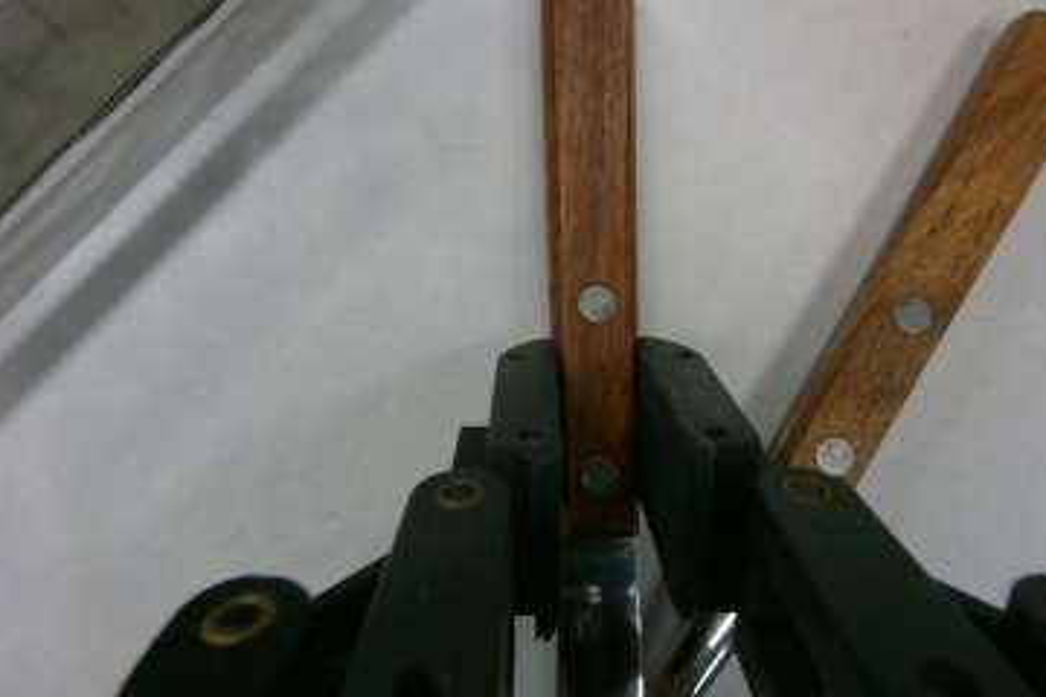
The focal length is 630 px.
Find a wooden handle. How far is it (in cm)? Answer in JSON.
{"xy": [1032, 82], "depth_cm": 10.7}
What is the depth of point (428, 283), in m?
0.112
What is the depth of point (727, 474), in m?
0.070
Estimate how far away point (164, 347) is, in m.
0.110
